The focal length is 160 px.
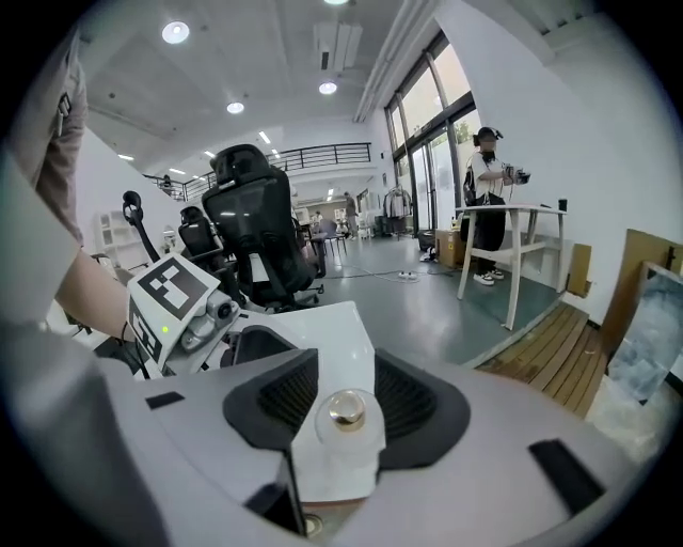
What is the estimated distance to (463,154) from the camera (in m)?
2.068

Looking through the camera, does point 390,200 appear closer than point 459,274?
No

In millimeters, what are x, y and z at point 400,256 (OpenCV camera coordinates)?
(922, -270, 2641)

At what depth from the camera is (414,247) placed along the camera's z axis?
3165 mm

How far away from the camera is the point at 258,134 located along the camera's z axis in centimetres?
428.1

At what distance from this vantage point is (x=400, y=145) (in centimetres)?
370.2

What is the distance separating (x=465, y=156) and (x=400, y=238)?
2.581 meters

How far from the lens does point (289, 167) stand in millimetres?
4873

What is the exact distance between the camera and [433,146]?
267.8cm

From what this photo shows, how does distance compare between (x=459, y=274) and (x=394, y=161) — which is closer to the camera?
(x=459, y=274)

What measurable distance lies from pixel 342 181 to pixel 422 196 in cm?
297.9

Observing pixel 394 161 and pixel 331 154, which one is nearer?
pixel 394 161

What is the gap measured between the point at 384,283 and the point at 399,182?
397.0cm

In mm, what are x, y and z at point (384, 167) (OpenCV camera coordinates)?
(1208, -3302, 4461)

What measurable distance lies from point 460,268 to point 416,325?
1288mm

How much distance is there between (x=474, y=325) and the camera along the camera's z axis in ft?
2.916

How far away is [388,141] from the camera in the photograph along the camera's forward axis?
13.124 feet
